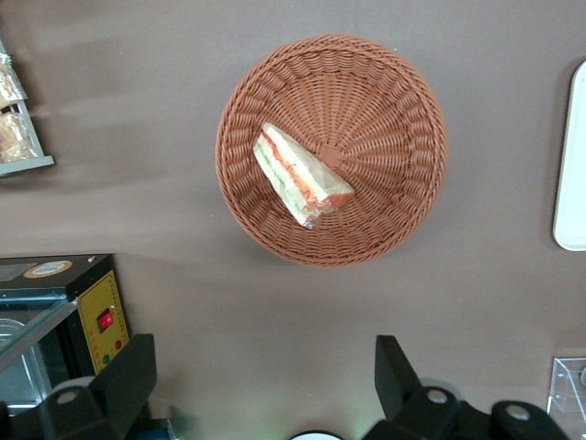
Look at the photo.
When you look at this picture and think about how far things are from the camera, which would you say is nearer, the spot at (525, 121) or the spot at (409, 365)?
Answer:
the spot at (409, 365)
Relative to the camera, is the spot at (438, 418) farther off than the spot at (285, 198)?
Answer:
no
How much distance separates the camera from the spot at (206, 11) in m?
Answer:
~0.490 m
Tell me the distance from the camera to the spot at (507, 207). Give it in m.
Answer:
~0.534 m
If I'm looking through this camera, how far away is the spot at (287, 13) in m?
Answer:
~0.483 m
